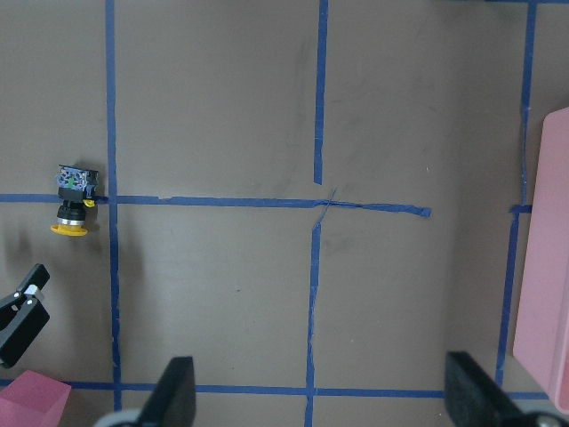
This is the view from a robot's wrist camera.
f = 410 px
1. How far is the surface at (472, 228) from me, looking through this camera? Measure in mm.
around 488 millimeters
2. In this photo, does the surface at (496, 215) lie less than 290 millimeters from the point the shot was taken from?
nope
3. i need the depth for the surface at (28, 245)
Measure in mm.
around 496 millimeters
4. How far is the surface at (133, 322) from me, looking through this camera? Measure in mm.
around 507 millimeters
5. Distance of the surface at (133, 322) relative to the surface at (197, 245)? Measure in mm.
around 127 millimeters
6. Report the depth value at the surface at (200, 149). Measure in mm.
around 479 millimeters
